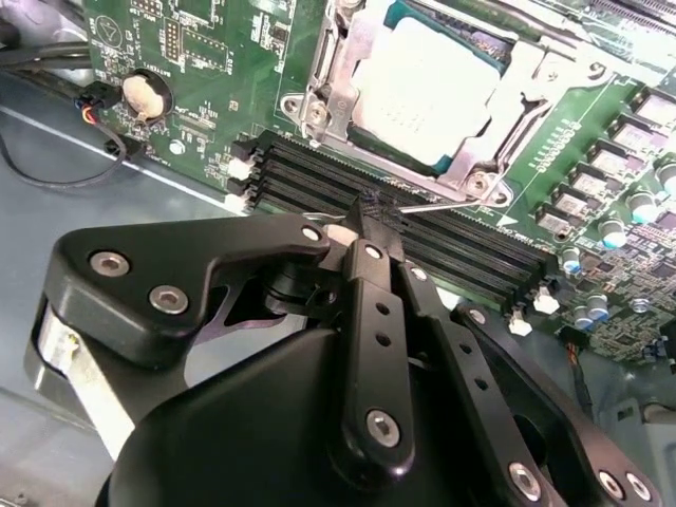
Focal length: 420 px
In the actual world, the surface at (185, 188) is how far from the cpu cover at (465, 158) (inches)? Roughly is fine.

approx. 5 inches

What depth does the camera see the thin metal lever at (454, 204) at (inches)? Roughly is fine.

approx. 7 inches

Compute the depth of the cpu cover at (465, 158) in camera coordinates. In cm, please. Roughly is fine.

approx. 16 centimeters

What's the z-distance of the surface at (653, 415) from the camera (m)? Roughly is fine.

approx. 0.17 meters

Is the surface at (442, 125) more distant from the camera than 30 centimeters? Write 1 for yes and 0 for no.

0

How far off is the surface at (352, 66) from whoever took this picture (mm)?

approx. 148 millimeters

